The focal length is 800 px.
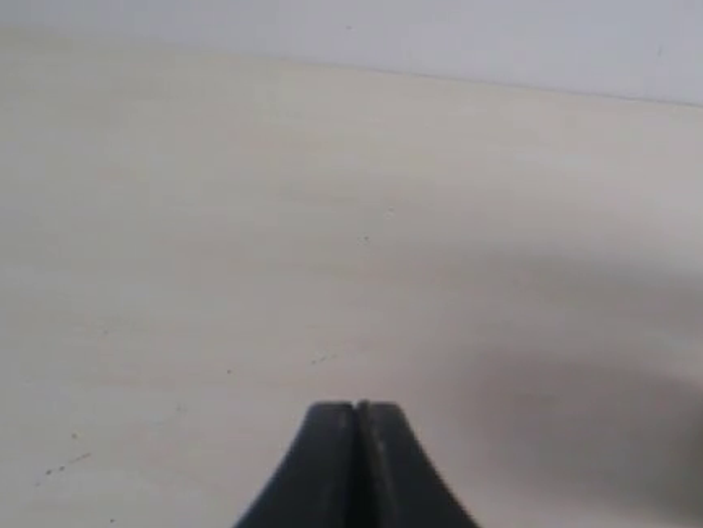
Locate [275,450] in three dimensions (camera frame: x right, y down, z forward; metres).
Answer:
(-0.031, 0.077, 0.331)

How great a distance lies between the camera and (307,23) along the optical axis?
637mm

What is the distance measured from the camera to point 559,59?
2.085 feet

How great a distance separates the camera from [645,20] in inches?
24.07

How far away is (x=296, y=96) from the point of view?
0.60 meters

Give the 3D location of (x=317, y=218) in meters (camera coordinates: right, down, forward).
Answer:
(-0.020, -0.027, 0.470)

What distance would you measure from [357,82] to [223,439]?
1.220ft

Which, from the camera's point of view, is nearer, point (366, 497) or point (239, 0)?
point (366, 497)

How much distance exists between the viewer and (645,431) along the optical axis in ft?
1.16

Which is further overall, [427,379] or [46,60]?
[46,60]

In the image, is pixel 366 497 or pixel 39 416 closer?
pixel 366 497

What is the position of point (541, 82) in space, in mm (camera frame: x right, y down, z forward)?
(155, -148, 649)

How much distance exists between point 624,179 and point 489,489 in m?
0.29

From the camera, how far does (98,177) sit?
1.605ft

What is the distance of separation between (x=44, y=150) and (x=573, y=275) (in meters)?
0.33

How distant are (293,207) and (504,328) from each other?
0.15m

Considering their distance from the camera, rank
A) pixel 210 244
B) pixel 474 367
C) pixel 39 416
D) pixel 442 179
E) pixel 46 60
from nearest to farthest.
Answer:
pixel 39 416 → pixel 474 367 → pixel 210 244 → pixel 442 179 → pixel 46 60

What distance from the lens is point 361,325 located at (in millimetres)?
396

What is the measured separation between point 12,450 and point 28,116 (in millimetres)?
296

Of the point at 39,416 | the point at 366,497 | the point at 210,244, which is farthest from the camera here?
the point at 210,244

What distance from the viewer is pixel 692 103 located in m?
0.65

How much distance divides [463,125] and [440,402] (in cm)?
27.8

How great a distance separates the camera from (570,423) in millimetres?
354
